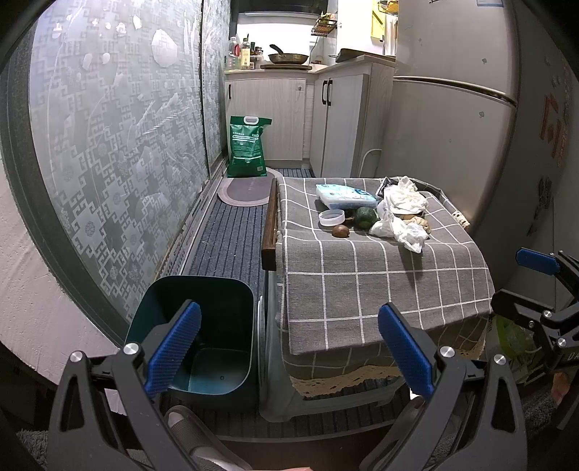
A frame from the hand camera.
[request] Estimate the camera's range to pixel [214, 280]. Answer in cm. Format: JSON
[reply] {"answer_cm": 40.3}
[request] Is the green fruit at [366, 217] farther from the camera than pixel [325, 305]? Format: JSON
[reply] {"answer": true}
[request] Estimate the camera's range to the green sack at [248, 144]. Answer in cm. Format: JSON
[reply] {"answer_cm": 132.9}
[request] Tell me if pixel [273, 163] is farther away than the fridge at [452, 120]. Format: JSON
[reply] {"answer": true}
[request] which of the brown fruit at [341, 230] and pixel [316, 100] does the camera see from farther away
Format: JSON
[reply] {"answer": "pixel [316, 100]"}
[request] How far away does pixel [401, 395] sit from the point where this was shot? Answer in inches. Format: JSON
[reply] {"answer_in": 17.1}
